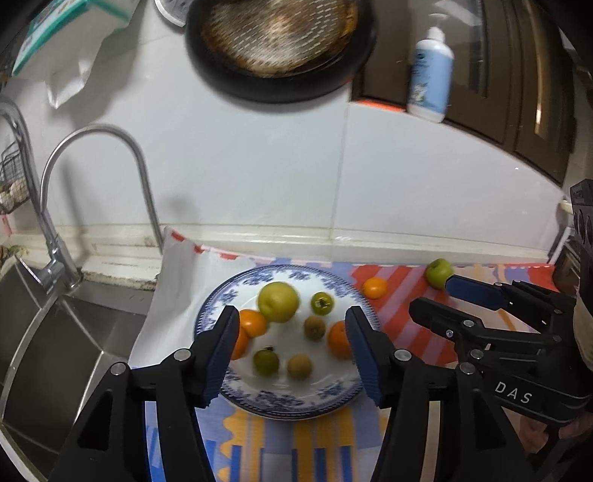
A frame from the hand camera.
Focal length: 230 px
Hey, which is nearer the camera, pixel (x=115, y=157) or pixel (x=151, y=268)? Pixel (x=115, y=157).
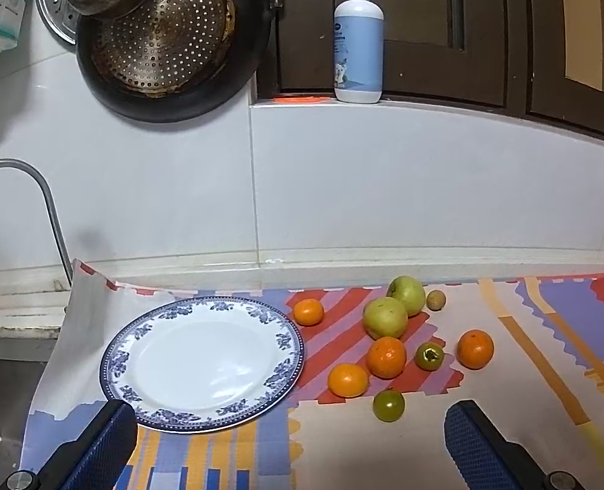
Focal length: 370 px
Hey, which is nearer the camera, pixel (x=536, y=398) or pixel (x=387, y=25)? Pixel (x=536, y=398).
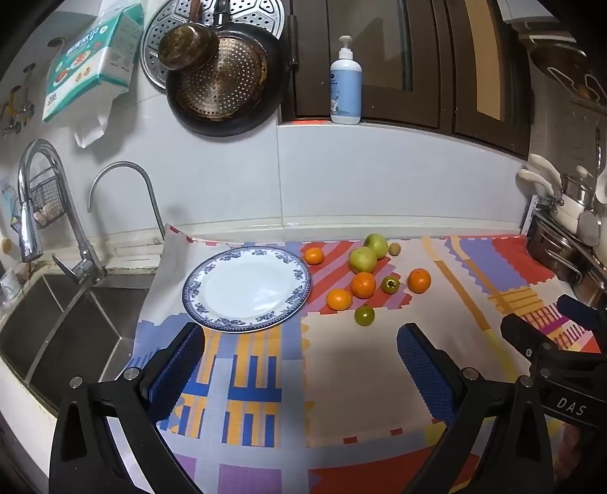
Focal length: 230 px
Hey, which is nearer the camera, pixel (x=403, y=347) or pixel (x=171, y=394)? Pixel (x=171, y=394).
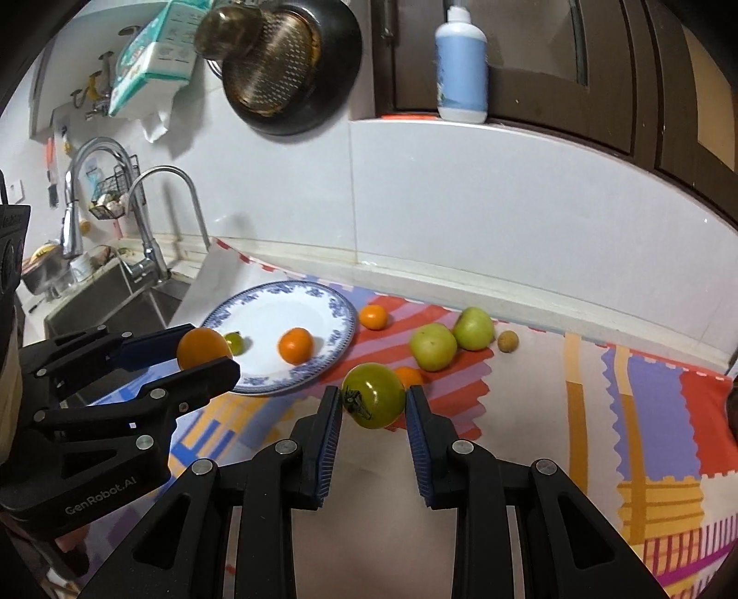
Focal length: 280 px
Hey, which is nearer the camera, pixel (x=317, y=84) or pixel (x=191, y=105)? Pixel (x=317, y=84).
